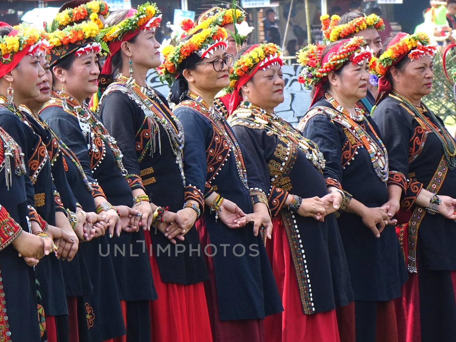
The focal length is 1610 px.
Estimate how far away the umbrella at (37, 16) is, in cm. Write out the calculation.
Opposite edges: (21, 17), (54, 17)
Physical span ≈ 23.8 cm
Span in pixels = 54 − 21 = 33 px
Depth = focal length × physical span / span in pixels = 1610 × 23.8 / 33 = 1161.2 cm
